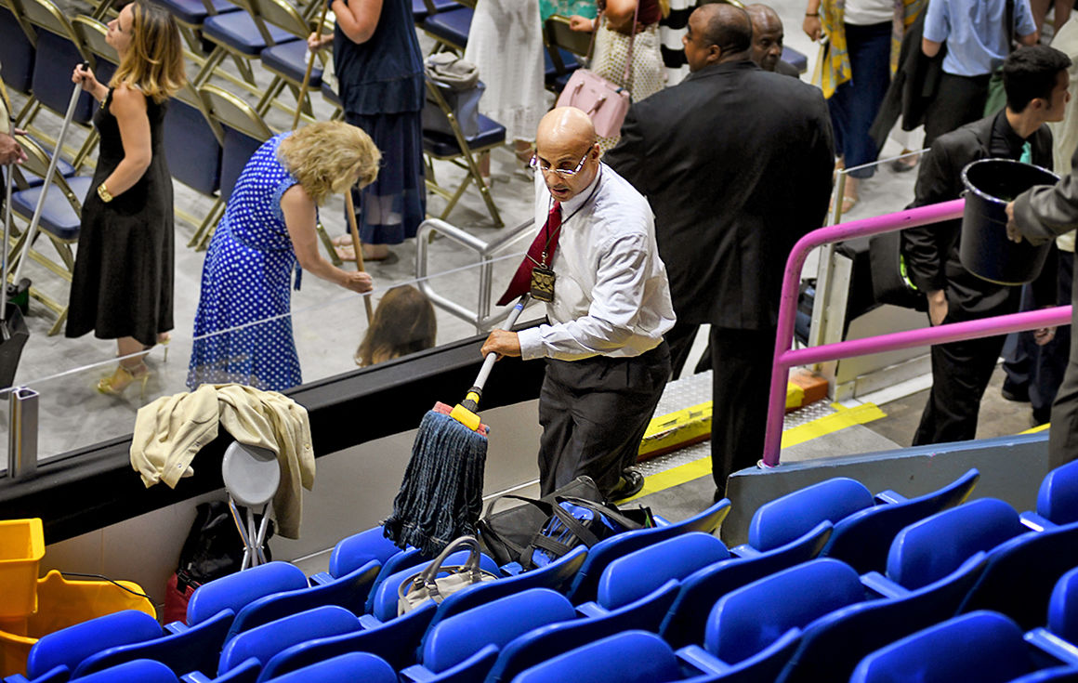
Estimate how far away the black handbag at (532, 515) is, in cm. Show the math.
Opposite edges: (497, 563), (588, 479)
Actual size ≈ 34.7 cm
Size in the image = √((588 − 497)² + (563 − 479)²) = 124 px
Focal length ≈ 2750 px
Depth = focal length × actual size ÷ size in the image = 2750 × 34.7 ÷ 124 = 769.6 cm
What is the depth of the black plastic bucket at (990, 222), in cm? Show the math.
Opposite edges: (1008, 159), (1008, 285)
Actual size ≈ 34.2 cm
Size in the image = 285 − 159 = 126 px
Depth = focal length × actual size ÷ size in the image = 2750 × 34.2 ÷ 126 = 746.4 cm
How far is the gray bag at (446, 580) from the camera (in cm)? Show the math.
Opposite edges: (397, 614), (490, 572)
Actual size ≈ 25.3 cm
Size in the image = √((490 − 397)² + (614 − 572)²) = 102 px
Depth = focal length × actual size ÷ size in the image = 2750 × 25.3 ÷ 102 = 682.1 cm
